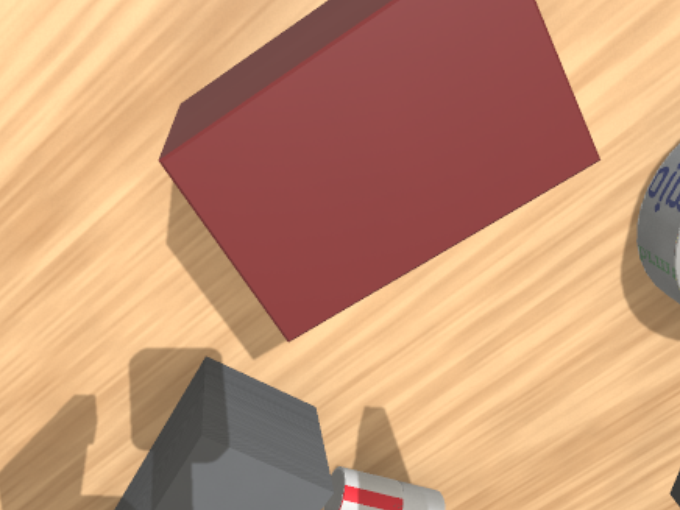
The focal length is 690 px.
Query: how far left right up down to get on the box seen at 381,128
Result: right by 1.9 cm; up by 2.8 cm
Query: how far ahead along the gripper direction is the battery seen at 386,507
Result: about 15.1 cm
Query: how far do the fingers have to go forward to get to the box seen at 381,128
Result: about 8.6 cm
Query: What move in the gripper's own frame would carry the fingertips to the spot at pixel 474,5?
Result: right by 3.8 cm; up by 5.5 cm; forward by 8.8 cm
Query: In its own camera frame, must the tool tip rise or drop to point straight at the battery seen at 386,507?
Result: down
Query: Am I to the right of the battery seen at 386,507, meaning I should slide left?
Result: no
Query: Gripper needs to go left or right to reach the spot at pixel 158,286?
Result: left
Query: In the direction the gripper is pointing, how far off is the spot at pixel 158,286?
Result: about 17.1 cm
